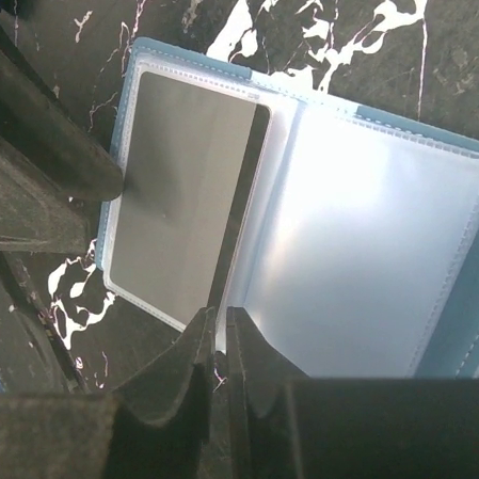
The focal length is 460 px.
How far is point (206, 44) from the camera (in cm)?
16.8
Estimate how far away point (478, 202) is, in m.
0.107
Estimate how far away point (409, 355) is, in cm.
12.7
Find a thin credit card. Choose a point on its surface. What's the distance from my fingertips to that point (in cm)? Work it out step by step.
Where the fingertips would meet: pixel (201, 311), depth ≈ 14.9 cm
Thin credit card: pixel (197, 128), depth ≈ 15.6 cm
Ahead = object depth - fingertip depth = 15.6 - 14.9 = 0.7 cm
Right of the fingertips ≈ -0.2 cm
Down from the fingertips ≈ -6.1 cm
Total distance = √(ahead² + right² + down²) = √(0.7² + (-0.2)² + (-6.1)²) = 6.1 cm
